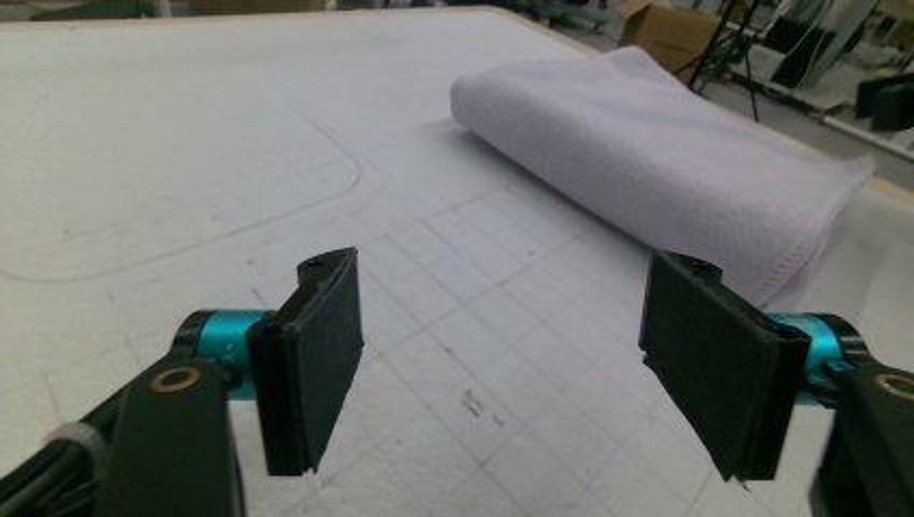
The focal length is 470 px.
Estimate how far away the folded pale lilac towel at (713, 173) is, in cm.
23.4
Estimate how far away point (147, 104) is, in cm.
24.1
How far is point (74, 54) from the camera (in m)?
0.266
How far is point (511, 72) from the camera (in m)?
0.266
